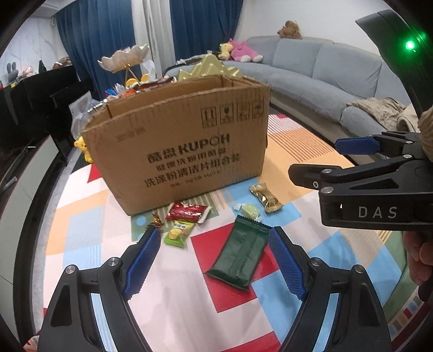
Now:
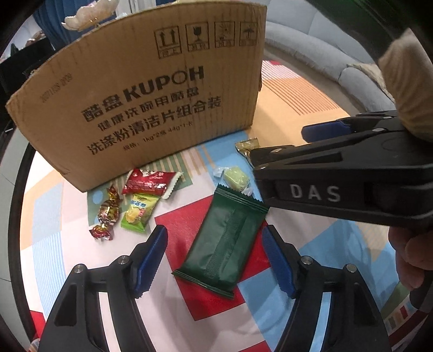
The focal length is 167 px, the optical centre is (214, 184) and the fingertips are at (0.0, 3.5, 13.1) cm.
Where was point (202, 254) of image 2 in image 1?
[225, 261]
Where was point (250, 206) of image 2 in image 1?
[260, 229]
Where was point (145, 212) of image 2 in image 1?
[185, 231]
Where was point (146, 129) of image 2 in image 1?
[189, 173]
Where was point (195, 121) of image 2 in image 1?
[222, 170]
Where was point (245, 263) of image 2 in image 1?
[257, 267]
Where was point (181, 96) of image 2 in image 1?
[214, 153]
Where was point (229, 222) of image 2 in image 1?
[245, 240]
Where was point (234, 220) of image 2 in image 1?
[249, 238]
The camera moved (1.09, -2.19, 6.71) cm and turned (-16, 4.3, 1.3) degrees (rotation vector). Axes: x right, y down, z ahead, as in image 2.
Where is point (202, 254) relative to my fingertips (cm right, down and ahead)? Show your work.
In image 1: (225, 261)
Lens distortion: small
Without the rotation = (225, 261) rotated by (16, -4.3, -1.3) degrees = (213, 209)
Parallax in y = 209 - 254 = -45 px
Pixels from centre = 209 - 184 = 25 px
Depth = (focal length * move down - pixels from centre * move ahead) / parallax = (167 * (-2.19) - 25 * 6.71) / (-45) = (-365.73 - 167.75) / (-45) = -533.48 / (-45) = 11.9 cm
Right of the camera ≈ -1.0 cm
Down from the camera ≈ 5.4 cm
From the fingertips = (right, down, depth) - fingertips = (-1.0, 5.4, 11.9) - (0.0, 3.5, 13.1) = (-1.0, 1.9, -1.2) cm
Would the fingertips close on that exact spot? maybe
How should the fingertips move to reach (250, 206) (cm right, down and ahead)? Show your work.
In image 1: (260, 229)
Lens distortion: too large to triangulate
Depth ≈ 14.5 cm
Right of the camera = (x - centre x) * depth / focal length = (250 - 214) * 14.5 / 167 = 3.1 cm
Down from the camera = (y - centre y) * depth / focal length = (206 - 184) * 14.5 / 167 = 1.9 cm
From the fingertips = (right, down, depth) - fingertips = (3.1, 1.9, 14.5) - (0.0, 3.5, 13.1) = (3.1, -1.6, 1.4) cm
Would the fingertips close on that exact spot? no
